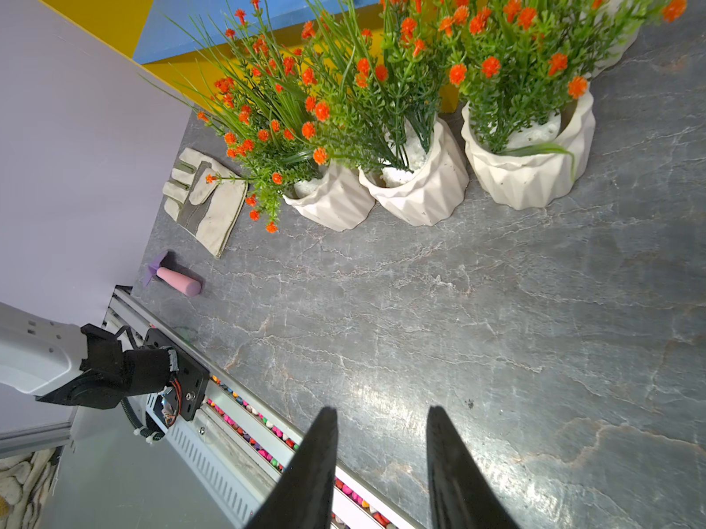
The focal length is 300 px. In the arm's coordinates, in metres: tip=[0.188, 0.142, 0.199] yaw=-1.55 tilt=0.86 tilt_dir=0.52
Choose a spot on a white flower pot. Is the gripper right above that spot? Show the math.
White flower pot: at (416, 183)
Where the gripper would land: (487, 375)
Error right in the image ≈ -0.030 m
Error up in the image ≈ 0.140 m
Image right, in the arm's axes = (cos(yaw), sin(yaw)) = (cos(-1.55), sin(-1.55)) = (0.021, -1.000)
Image up, in the arm's axes = (-sin(yaw), cos(yaw)) = (1.000, 0.021)
Move = error right × image right + error up × image up = -0.030 × (0.021, -1.000) + 0.140 × (1.000, 0.021) = (0.139, 0.033) m
Target = tip + move = (0.188, 0.142) + (0.139, 0.033) = (0.327, 0.175) m
Length of the move = √(0.139² + 0.033²) = 0.143 m
Lined up (within 0.02 m)? 0.143 ≥ 0.02, so no
